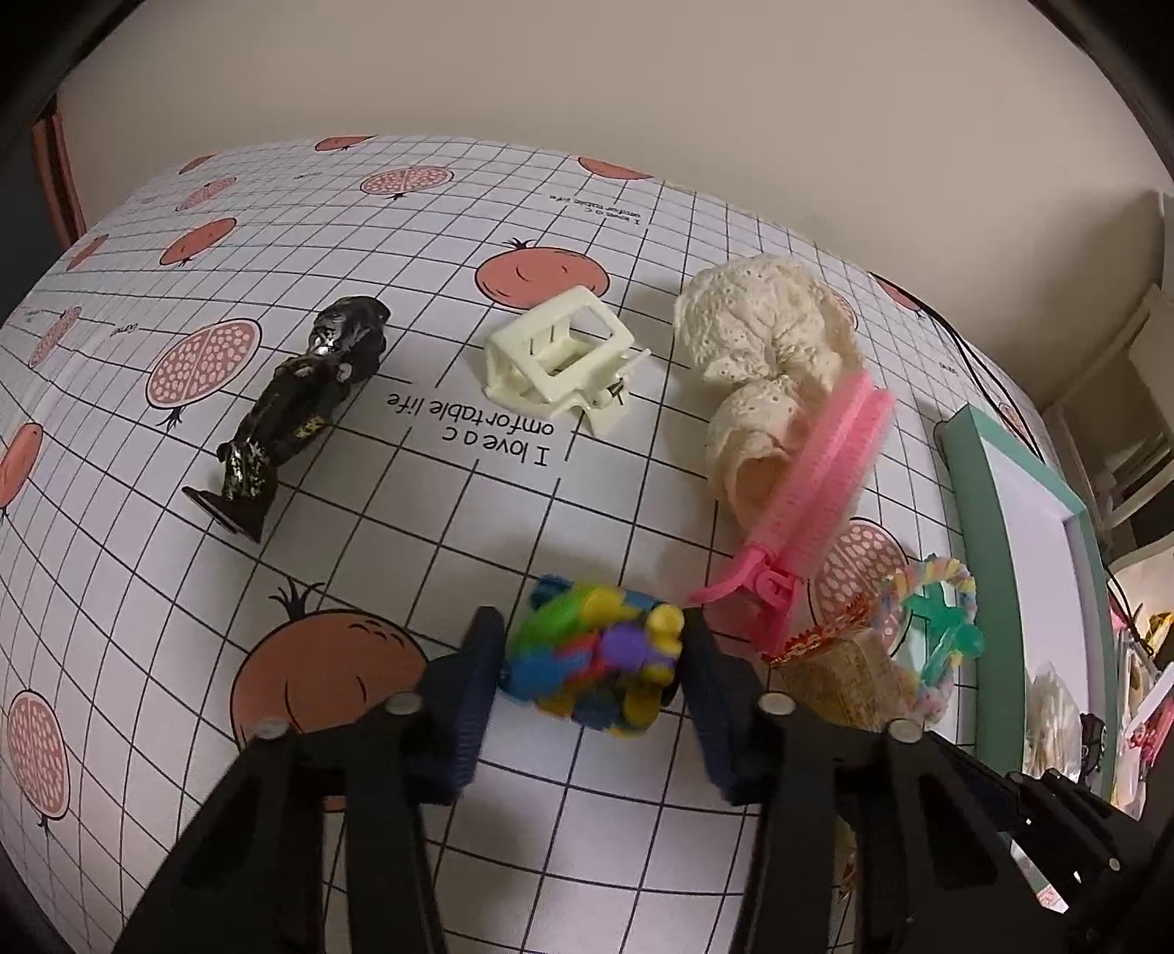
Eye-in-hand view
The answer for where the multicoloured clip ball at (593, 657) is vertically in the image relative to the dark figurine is down.
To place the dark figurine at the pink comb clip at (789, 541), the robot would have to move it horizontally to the right in the image.
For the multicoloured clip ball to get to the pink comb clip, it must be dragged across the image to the right.
